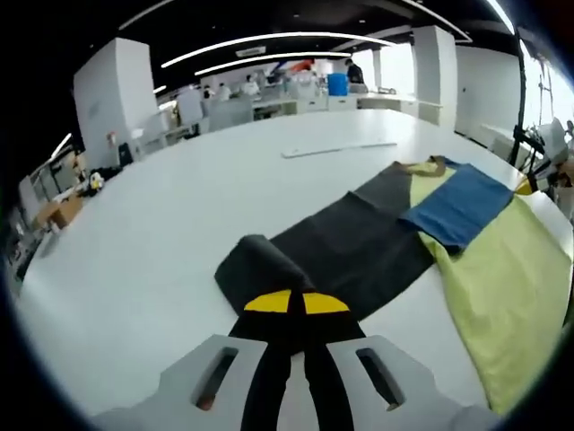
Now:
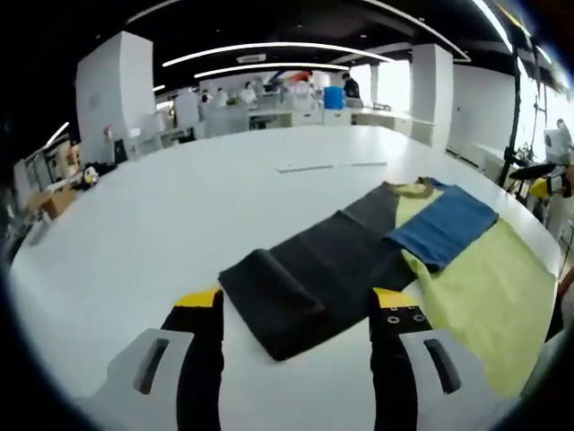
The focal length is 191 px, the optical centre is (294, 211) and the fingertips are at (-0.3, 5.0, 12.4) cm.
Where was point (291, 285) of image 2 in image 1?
[291, 273]
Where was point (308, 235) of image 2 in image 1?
[316, 219]
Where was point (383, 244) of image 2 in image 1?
[398, 226]
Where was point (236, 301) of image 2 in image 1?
[229, 293]
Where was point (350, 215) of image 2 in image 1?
[361, 196]
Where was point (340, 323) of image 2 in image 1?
[354, 314]
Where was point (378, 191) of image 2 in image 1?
[389, 171]
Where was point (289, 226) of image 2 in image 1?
[296, 212]
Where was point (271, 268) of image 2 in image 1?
[267, 256]
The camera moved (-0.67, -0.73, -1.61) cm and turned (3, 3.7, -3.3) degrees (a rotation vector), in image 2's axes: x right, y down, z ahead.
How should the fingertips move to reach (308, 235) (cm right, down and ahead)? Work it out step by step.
In image 1: (316, 219)
Lens distortion: small
With the camera's turn undone = (316, 219) rotated by (-3, -3.7, 3.3) degrees = (303, 230)
Shift in x = 303 - 308 = -5 px, too small to triangulate
Depth by eye ≈ 23.1 cm
Right of the camera = (x - centre x) × depth / focal length = (308 - 294) × 23.1 / 191 = 1.7 cm
Down from the camera = (y - centre y) × depth / focal length = (235 - 211) × 23.1 / 191 = 2.9 cm
Offset = (right, down, depth) - fingertips = (1.7, 2.9, 23.1) - (-0.3, 5.0, 12.4) = (2.0, -2.1, 10.7) cm
If I closed now, would that point be between the fingertips? no
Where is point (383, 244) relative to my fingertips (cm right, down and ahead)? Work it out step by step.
In image 1: (398, 226)
Lens distortion: too large to triangulate
Depth by eye ≈ 21.0 cm
Right of the camera ≈ 10.7 cm
Down from the camera ≈ 4.0 cm
Offset = (right, down, depth) - fingertips = (10.7, 4.0, 21.0) - (-0.3, 5.0, 12.4) = (11.0, -1.0, 8.6) cm
If I closed now, would that point be between the fingertips? no
